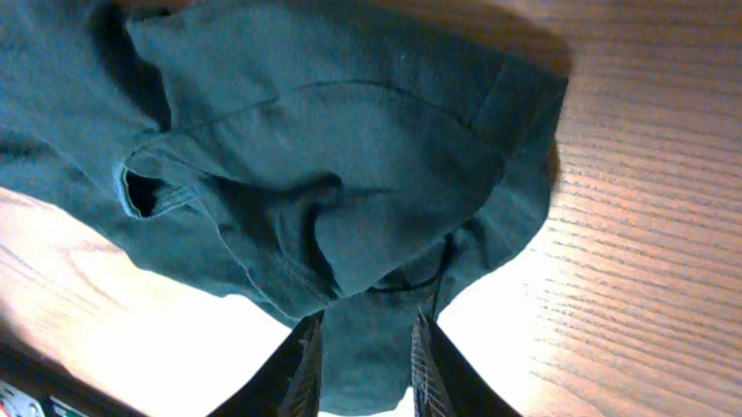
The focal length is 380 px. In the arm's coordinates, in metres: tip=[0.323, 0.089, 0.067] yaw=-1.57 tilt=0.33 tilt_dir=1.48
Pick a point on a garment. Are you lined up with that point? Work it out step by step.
Garment: pixel (295, 144)
Where the gripper would land: (408, 258)
Gap right in the picture ≈ -0.048 m
Gap up in the picture ≈ 0.035 m
Picture right, in the arm's axes = (cos(yaw), sin(yaw)) = (cos(-1.57), sin(-1.57)) = (0.001, -1.000)
Picture up, in the arm's axes = (-sin(yaw), cos(yaw)) = (1.000, 0.001)
Move = gap right × picture right + gap up × picture up = -0.048 × (0.001, -1.000) + 0.035 × (1.000, 0.001) = (0.035, 0.048) m
Goal = tip + move = (0.323, 0.089) + (0.035, 0.048) = (0.358, 0.137) m
Length of the move = √(0.035² + 0.048²) = 0.059 m
Lined up (within 0.02 m)? 0.059 ≥ 0.02, so no
